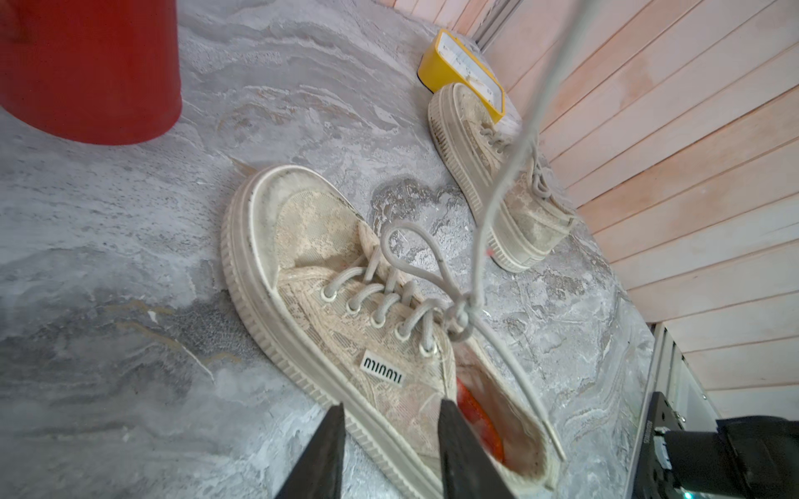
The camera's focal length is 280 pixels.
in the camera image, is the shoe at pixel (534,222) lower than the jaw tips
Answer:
No
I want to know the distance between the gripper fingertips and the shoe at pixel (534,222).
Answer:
Approx. 10.7 inches
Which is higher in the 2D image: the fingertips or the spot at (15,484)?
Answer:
The fingertips
